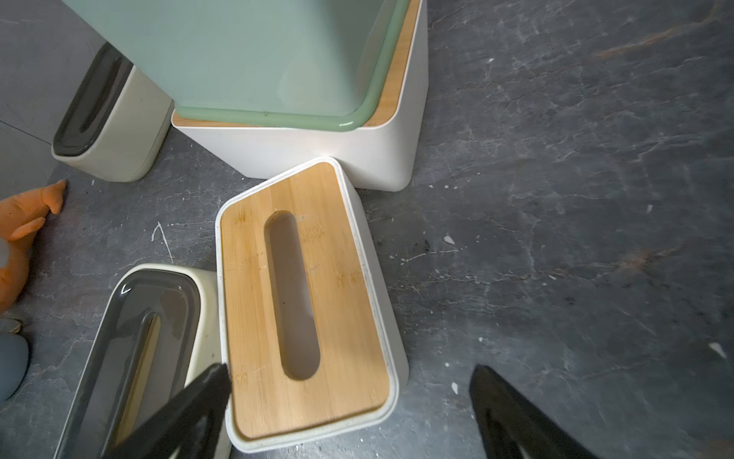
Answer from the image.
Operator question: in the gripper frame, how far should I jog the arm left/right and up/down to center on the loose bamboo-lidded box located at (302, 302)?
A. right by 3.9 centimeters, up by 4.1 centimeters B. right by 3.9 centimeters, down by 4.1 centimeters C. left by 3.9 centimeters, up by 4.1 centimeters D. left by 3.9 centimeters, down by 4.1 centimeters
D
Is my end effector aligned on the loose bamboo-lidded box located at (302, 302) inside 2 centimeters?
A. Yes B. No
B
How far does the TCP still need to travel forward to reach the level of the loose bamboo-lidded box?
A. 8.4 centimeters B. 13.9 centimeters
A
